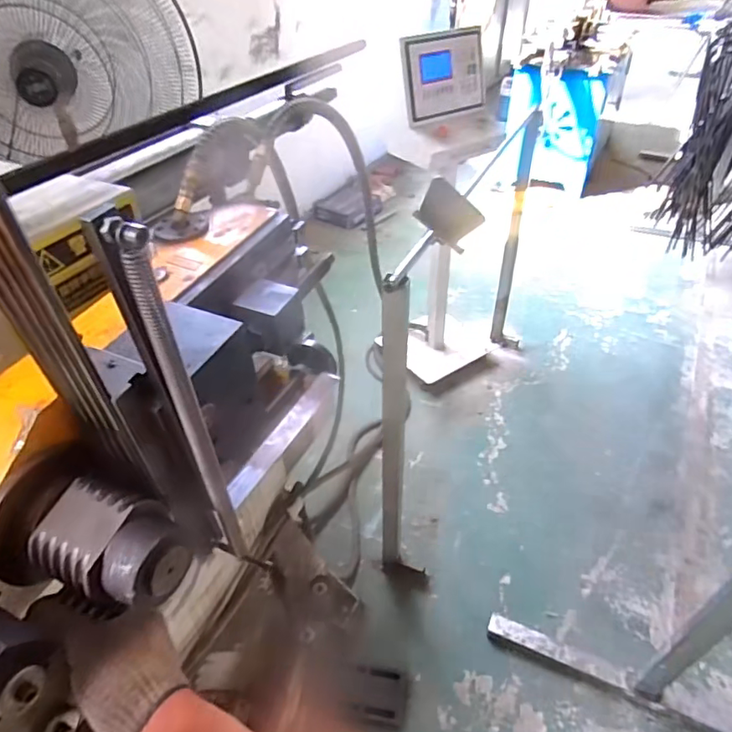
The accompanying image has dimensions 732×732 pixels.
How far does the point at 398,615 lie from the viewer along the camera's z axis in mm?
1528

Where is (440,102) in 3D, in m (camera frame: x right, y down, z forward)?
(0.229, -0.816, 1.720)

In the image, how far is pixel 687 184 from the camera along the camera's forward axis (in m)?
2.35

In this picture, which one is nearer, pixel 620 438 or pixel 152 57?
pixel 152 57

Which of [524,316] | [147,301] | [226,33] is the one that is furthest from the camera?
[524,316]

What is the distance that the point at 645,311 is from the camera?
266.2cm

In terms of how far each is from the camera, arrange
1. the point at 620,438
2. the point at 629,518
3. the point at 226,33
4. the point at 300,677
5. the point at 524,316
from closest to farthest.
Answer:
the point at 300,677
the point at 629,518
the point at 620,438
the point at 226,33
the point at 524,316

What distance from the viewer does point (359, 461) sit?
1894 millimetres

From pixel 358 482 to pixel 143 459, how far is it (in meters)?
1.46

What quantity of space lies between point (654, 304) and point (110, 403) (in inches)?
108.36

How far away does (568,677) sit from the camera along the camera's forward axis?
4.626ft

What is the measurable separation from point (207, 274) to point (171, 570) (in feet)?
0.97

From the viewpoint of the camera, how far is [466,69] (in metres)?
1.72

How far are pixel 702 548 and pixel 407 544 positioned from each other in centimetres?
89.0

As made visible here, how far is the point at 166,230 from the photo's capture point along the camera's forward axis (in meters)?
0.64

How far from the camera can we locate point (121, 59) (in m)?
1.47

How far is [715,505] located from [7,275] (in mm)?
2079

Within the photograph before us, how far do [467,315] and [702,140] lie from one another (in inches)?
47.24

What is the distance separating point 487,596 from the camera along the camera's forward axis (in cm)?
157.2

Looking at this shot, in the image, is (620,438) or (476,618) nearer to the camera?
(476,618)

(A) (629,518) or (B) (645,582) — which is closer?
(B) (645,582)

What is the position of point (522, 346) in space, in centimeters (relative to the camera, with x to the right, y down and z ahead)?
(68.6, -8.6, 243.8)

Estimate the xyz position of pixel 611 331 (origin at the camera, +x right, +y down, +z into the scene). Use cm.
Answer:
(118.2, -16.7, 267.0)
